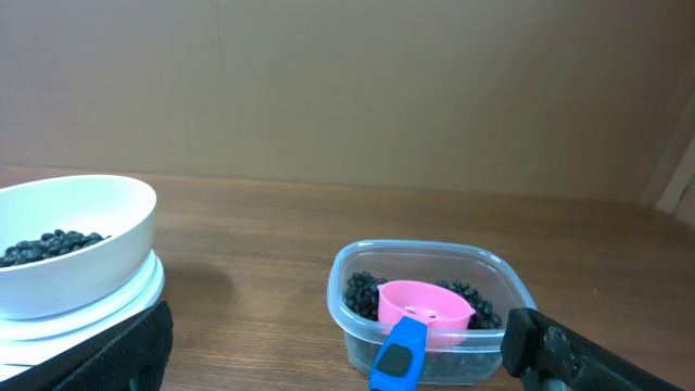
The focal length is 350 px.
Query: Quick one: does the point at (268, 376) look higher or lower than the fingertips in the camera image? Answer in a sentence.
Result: The point at (268, 376) is lower in the camera image.
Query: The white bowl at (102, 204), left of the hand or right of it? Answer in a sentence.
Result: In the photo, the white bowl at (102, 204) is found to the left of the gripper.
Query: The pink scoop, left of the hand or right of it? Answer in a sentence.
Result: In the photo, the pink scoop is found to the right of the gripper.
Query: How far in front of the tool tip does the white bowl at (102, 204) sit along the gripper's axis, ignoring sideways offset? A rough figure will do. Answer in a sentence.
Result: The along-axis distance from the fingertips to the white bowl at (102, 204) works out to 26 centimetres.
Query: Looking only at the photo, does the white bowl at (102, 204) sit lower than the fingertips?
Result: No.
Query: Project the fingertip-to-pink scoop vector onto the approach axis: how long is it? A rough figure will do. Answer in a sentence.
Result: Along the gripper's pointing direction, the pink scoop lies ahead of the fingertips by 18 centimetres.
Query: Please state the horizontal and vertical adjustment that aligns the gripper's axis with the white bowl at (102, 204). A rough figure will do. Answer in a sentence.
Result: The in-plane displacement from the gripper axis to the white bowl at (102, 204) amounts to 26 centimetres left and 9 centimetres down.
